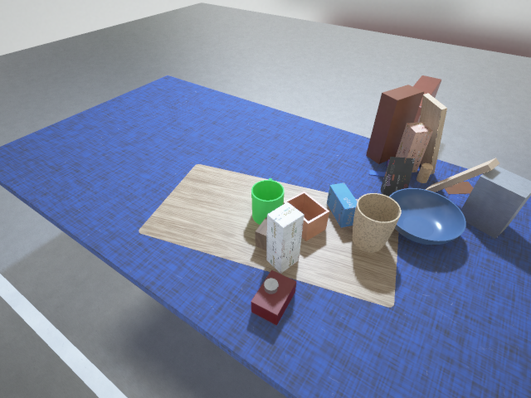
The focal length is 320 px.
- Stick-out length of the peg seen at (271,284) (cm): 1.3
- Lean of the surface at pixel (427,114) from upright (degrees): 12
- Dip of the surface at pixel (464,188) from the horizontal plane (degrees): 0
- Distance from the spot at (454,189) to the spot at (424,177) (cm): 9.2
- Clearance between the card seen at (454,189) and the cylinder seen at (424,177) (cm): 3.8
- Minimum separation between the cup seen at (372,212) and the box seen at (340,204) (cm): 0.9
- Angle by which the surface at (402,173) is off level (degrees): 70
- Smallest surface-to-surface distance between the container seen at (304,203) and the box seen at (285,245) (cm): 5.4
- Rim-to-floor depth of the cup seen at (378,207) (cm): 10.7
